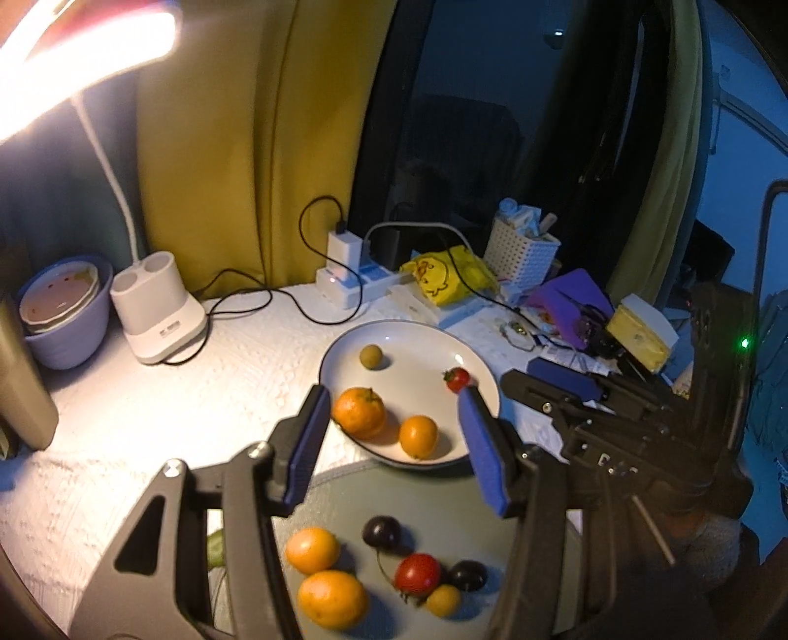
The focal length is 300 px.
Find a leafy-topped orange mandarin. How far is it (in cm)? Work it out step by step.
Location: (359, 412)
Opposite edges: (340, 394), (381, 432)
Size in pixels = sqrt((381 - 340)^2 + (432 - 394)^2) = 56 px
Actual size ≈ 4.6 cm
Distance from the camera = focal length * actual size / size in pixels = 300 * 4.6 / 56 = 24.6 cm
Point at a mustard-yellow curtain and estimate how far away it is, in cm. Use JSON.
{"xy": [256, 138], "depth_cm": 25.7}
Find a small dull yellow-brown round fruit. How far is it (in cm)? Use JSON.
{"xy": [370, 355], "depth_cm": 30.5}
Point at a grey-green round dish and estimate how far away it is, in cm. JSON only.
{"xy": [434, 497], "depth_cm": 21.4}
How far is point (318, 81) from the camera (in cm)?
23.5
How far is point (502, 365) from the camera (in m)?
0.36
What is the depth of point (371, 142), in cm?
39.2
